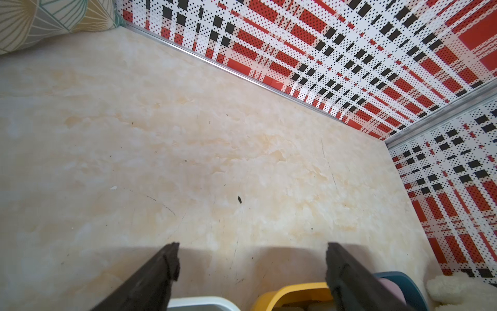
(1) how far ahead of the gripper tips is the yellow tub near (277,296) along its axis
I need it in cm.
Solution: 4.7 cm
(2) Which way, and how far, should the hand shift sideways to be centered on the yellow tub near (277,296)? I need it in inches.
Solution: 1.2 in to the right
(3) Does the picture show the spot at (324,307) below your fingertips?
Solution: yes
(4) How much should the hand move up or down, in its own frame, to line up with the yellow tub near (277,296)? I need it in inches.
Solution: 5.5 in down
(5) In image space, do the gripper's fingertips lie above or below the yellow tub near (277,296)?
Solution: above
